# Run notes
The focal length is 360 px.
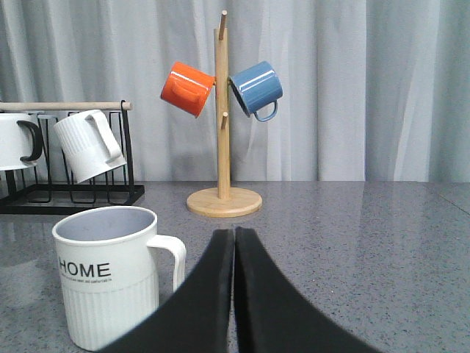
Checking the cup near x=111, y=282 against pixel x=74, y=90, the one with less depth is the cup near x=111, y=282.
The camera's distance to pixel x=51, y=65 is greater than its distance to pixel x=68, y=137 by 21.5cm.
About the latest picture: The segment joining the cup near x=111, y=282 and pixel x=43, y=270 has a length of 19.6cm.
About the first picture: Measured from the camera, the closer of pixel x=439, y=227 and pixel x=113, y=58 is pixel x=439, y=227.
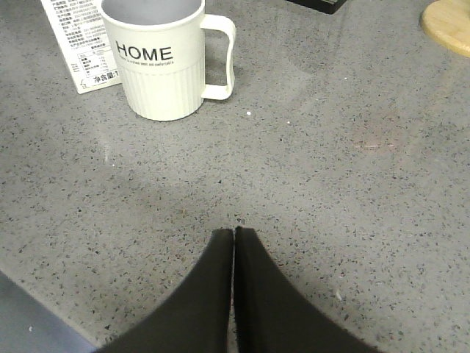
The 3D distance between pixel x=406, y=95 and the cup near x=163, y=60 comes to 25.1cm.
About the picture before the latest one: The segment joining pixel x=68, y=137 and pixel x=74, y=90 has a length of 27.8cm.
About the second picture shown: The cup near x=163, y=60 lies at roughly 28.5cm from the camera.
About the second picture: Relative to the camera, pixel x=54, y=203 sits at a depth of 27.7cm.
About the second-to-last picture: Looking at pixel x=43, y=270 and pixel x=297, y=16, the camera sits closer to pixel x=43, y=270.
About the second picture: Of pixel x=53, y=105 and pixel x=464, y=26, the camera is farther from pixel x=464, y=26.
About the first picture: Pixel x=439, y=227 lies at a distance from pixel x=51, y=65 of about 78.6cm.
